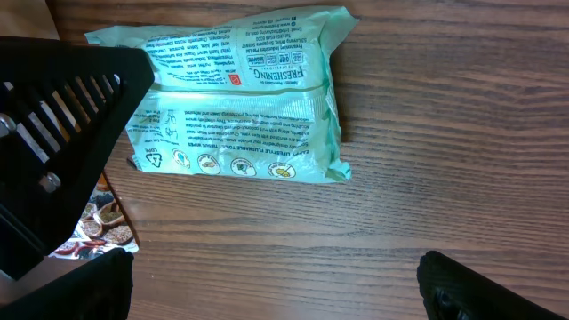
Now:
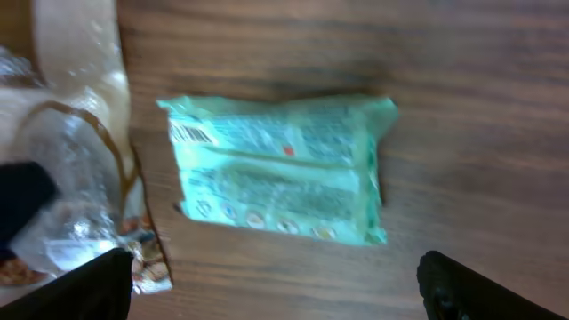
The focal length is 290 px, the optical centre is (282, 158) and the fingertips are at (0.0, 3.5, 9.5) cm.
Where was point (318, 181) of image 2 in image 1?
[270, 111]
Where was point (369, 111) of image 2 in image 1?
[320, 20]
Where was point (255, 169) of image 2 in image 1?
[202, 105]
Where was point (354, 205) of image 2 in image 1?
[311, 135]
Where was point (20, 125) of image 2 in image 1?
out of view
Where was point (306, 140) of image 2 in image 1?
[251, 62]
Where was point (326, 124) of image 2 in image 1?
[272, 39]
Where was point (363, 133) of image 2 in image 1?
[314, 47]
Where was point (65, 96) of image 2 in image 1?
out of view
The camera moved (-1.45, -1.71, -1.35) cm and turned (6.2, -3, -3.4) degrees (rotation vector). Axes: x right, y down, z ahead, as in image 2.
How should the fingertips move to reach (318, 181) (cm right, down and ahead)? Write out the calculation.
Same point in image 1: (270, 111)
Lens distortion: small
Corrected for the turn = (270, 111) rotated by (-6.2, 3, 3.4) degrees = (287, 143)
Disparity in y = 143 − 181 = -38 px
Pixels from centre = 143 − 158 = -15 px
Depth = (focal length × move down − pixels from centre × move ahead) / disparity = (290 × (-1.71) − (-15) × (-1.35)) / (-38) = (-495.9 − 20.25) / (-38) = -516.15 / (-38) = 13.6 cm
Right of the camera = (x − centre x) × depth / focal length = (318 − 282) × 13.6 / 290 = 1.7 cm
Down from the camera = (y − centre y) × depth / focal length = (181 − 158) × 13.6 / 290 = 1.1 cm
From the fingertips = (right, down, depth) − fingertips = (1.7, 1.1, 13.6) − (0.0, 3.5, 9.5) = (1.7, -2.4, 4.1) cm
Between the fingers? no
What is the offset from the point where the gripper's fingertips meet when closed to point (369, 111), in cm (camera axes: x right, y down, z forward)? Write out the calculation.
Same point in image 1: (320, 20)
Lens distortion: small
Corrected for the turn = (320, 20) rotated by (-6.2, 3, 3.4) degrees = (341, 59)
Disparity in y = 59 − 111 = -52 px
Pixels from centre = 59 − 158 = -99 px
Depth = (focal length × move down − pixels from centre × move ahead) / disparity = (290 × (-1.71) − (-99) × (-1.35)) / (-52) = (-495.9 − 133.65) / (-52) = -629.55 / (-52) = 12.1 cm
Right of the camera = (x − centre x) × depth / focal length = (369 − 282) × 12.1 / 290 = 3.6 cm
Down from the camera = (y − centre y) × depth / focal length = (111 − 158) × 12.1 / 290 = -2.0 cm
From the fingertips = (right, down, depth) − fingertips = (3.6, -2.0, 12.1) − (0.0, 3.5, 9.5) = (3.6, -5.5, 2.6) cm
Between the fingers? no
